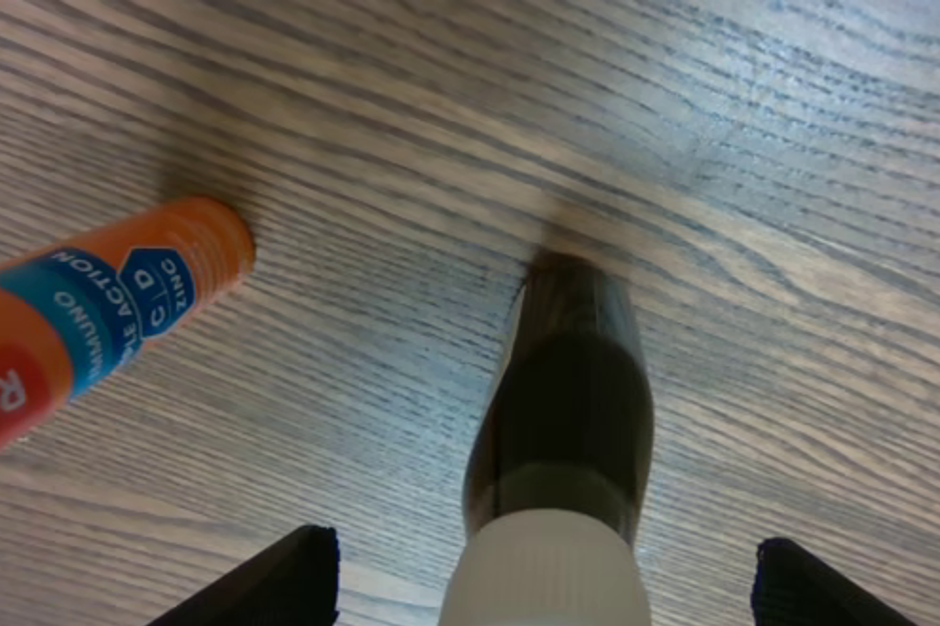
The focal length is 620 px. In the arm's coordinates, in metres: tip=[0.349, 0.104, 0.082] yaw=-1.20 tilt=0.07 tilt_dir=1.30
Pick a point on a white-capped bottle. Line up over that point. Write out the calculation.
White-capped bottle: at (561, 477)
Where the gripper would land: (560, 337)
Gap right in the picture ≈ 0.004 m
Gap up in the picture ≈ 0.015 m, after correcting for the viewing angle (in raw pixels, the point is below the landing spot)
Picture right, in the arm's axes = (cos(yaw), sin(yaw)) = (cos(-1.20), sin(-1.20)) = (0.362, -0.932)
Picture up, in the arm's axes = (-sin(yaw), cos(yaw)) = (0.932, 0.362)
Move = gap right × picture right + gap up × picture up = 0.004 × (0.362, -0.932) + 0.015 × (0.932, 0.362) = (0.015, 0.002) m
Goal = tip + move = (0.349, 0.104) + (0.015, 0.002) = (0.364, 0.106) m
Distance to move = √(0.015² + 0.002²) = 0.015 m
Lined up before moving (within 0.02 m)? 0.015 < 0.02, so yes
